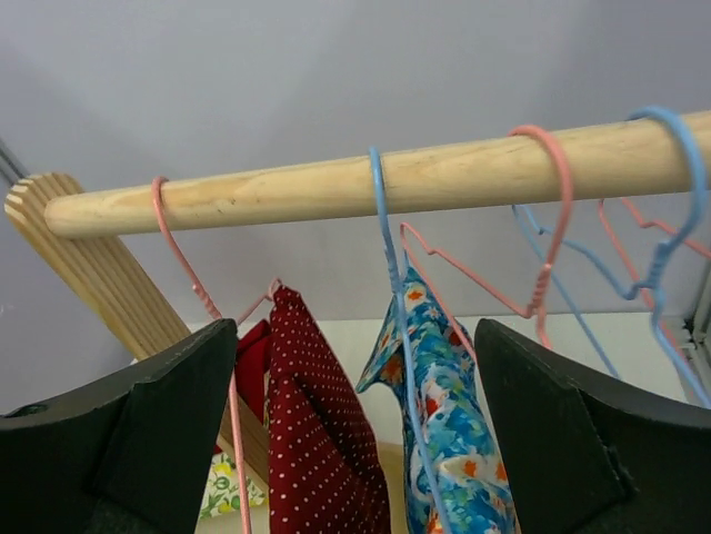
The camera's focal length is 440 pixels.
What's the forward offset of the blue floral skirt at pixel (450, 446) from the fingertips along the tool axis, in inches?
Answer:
1 in
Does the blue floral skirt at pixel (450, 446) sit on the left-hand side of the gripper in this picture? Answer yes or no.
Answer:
no
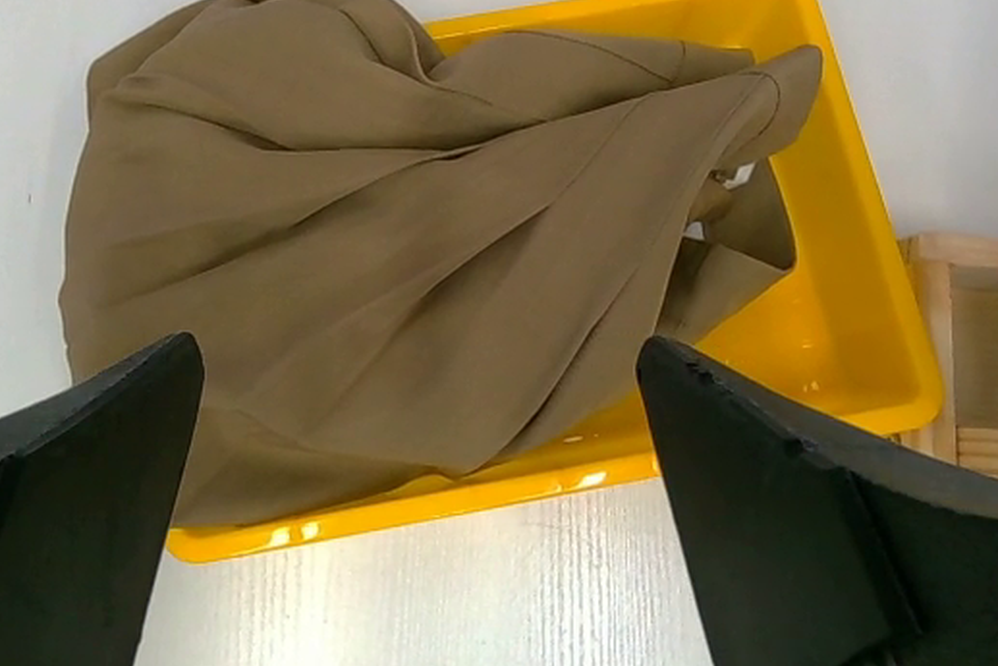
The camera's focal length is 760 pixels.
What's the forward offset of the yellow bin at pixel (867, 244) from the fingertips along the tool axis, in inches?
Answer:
7 in
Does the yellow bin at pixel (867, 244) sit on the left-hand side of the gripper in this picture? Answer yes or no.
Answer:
no
